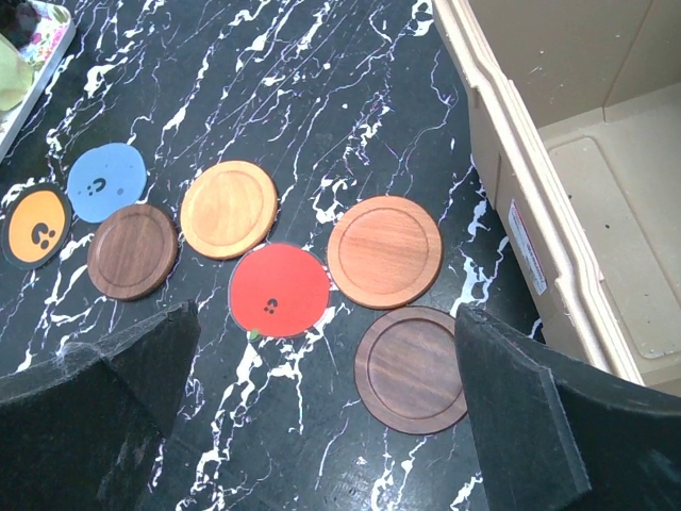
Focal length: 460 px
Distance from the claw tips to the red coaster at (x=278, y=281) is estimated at 22.9 cm.
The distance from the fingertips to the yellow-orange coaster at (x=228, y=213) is 27.1 cm.
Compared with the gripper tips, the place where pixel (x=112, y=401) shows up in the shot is lower.
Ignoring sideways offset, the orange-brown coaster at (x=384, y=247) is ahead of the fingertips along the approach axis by 15.3 cm.
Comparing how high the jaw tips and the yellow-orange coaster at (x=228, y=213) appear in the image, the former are lower.
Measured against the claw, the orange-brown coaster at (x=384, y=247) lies right.
